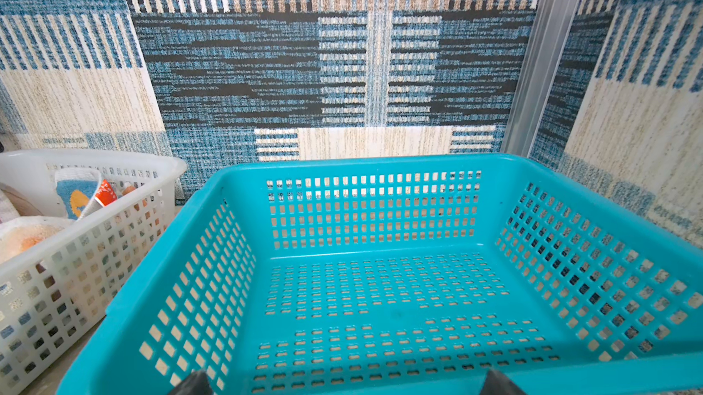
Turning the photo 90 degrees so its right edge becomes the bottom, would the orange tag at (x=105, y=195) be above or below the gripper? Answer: Above
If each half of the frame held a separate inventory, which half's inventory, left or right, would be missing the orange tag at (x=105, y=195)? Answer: Right
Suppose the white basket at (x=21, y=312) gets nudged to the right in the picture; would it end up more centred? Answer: Yes
